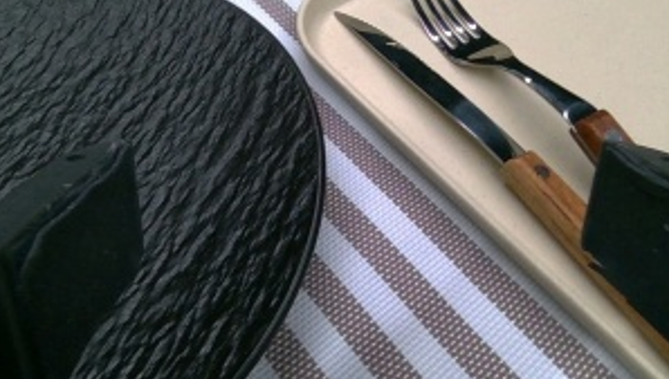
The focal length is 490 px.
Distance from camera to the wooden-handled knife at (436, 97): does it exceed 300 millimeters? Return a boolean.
False
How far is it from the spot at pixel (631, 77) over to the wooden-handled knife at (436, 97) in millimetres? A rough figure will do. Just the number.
89
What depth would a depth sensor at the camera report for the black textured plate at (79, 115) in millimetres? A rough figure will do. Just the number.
187
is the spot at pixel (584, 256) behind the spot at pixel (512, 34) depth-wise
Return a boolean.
False
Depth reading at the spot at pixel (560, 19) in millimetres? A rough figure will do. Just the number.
221
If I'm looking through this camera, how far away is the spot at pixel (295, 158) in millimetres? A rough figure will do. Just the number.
165
